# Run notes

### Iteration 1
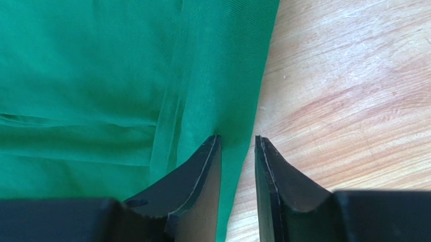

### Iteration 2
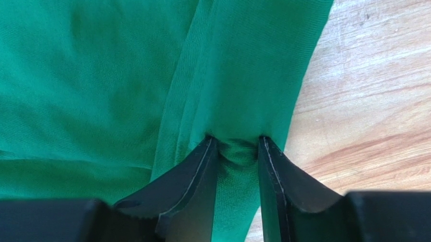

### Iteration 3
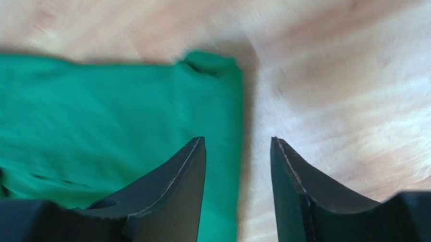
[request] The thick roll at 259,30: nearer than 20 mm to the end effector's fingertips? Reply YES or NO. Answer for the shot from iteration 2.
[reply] NO
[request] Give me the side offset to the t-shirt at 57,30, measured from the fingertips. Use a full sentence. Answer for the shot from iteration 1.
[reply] Taken left-right from the claw, the t-shirt at 57,30 is located 109 mm left.
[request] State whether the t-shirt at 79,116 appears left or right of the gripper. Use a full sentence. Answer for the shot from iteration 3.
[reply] To center on the t-shirt at 79,116, the arm must translate left.
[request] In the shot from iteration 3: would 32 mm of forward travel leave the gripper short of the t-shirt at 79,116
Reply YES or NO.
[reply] YES
